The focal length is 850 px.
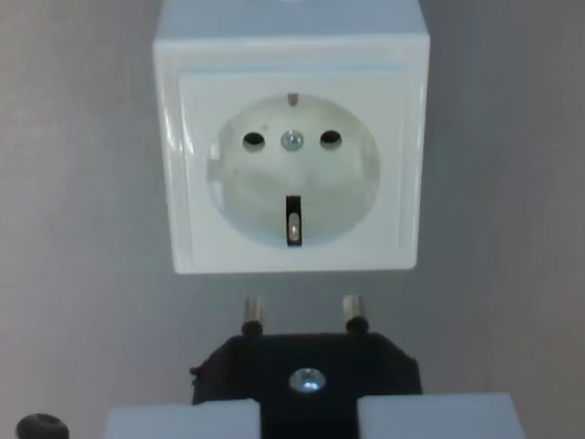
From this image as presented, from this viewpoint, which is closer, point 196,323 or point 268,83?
point 268,83

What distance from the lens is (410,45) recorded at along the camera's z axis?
0.183 meters

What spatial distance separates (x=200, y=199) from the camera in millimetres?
198

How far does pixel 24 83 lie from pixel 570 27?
0.150 meters

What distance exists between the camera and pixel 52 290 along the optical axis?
271mm

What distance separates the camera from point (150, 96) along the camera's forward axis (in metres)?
0.237

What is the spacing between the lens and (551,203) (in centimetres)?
25.8

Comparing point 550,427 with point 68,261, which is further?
point 550,427

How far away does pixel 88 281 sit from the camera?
269 millimetres

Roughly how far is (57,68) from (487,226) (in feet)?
0.441

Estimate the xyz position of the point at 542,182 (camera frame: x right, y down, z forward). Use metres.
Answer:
(0.074, -0.011, 0.254)

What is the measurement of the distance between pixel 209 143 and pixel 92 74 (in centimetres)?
6.1

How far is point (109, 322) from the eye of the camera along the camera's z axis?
0.277 m

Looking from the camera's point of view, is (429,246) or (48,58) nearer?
(48,58)

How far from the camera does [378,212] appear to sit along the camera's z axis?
0.202 metres

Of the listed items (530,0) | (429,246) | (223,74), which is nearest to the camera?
(223,74)

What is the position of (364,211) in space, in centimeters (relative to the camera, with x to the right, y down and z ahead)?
(1.7, -0.2, 20.2)

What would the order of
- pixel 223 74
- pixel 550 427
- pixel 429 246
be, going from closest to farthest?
pixel 223 74 → pixel 429 246 → pixel 550 427

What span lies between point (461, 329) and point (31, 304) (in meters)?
0.139

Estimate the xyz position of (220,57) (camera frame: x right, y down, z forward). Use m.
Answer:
(-0.015, -0.035, 0.181)

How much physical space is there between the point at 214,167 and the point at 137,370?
0.116 m

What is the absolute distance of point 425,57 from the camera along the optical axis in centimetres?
18.5

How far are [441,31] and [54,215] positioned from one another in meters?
0.125
